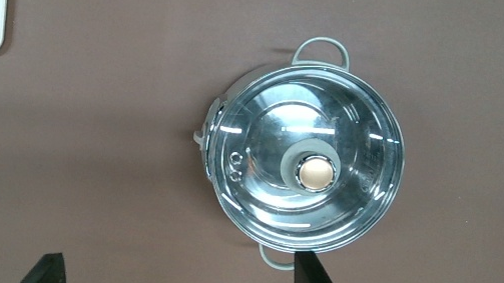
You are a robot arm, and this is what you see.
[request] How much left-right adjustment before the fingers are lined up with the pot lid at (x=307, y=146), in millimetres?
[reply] 130 right
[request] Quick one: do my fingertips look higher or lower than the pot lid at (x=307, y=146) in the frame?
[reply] lower
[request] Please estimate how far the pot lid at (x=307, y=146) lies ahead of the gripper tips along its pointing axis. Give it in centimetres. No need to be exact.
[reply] 28
